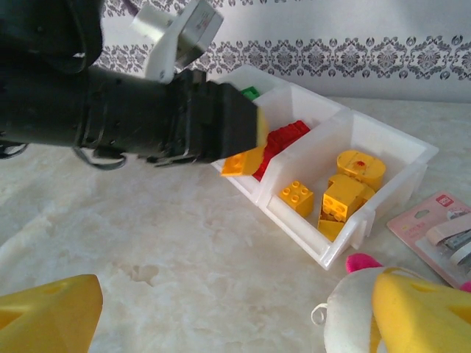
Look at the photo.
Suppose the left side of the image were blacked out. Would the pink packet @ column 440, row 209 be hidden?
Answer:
no
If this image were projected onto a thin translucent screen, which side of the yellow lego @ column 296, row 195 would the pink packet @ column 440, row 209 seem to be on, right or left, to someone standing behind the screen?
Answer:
left
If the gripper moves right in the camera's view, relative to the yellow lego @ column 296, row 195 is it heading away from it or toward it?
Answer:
toward it
